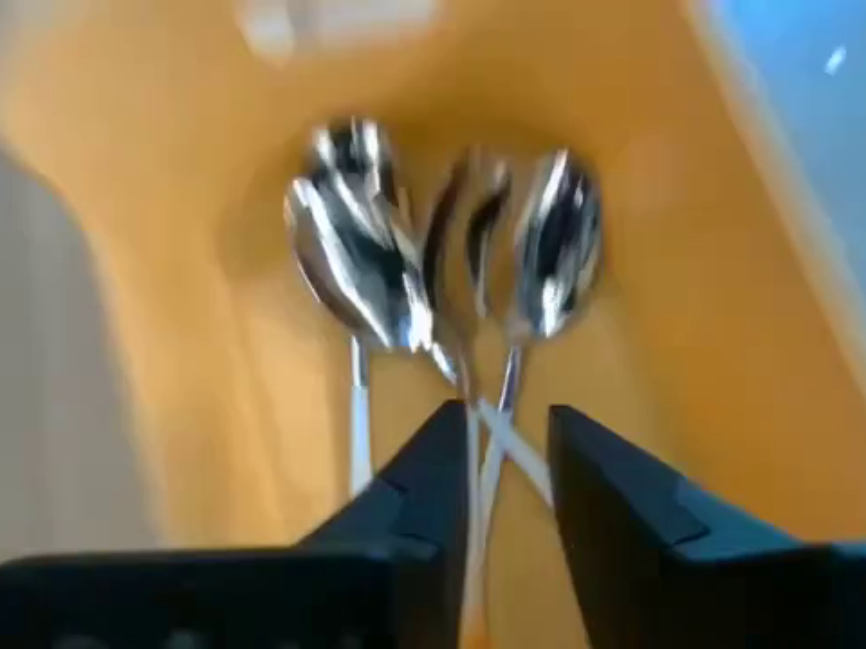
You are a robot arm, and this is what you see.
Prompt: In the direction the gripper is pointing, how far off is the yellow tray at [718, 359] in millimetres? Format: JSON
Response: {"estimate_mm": 43}

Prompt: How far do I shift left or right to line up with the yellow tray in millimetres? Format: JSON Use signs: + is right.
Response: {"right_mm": 55}

